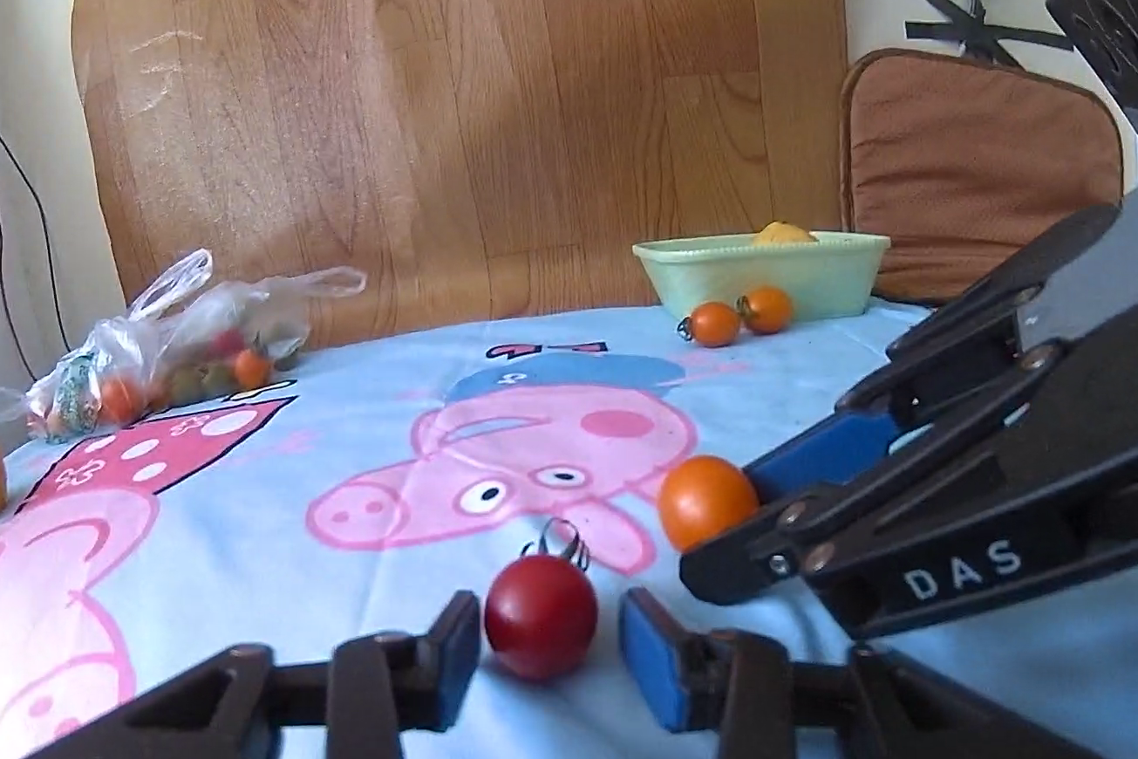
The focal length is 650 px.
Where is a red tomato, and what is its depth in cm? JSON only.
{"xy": [541, 605], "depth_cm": 14.2}
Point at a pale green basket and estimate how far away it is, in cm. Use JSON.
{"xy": [827, 278], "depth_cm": 39.0}
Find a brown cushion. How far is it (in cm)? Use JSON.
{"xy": [963, 156], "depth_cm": 48.0}
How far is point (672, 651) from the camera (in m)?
0.108
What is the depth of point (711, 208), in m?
0.544
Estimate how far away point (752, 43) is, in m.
0.459
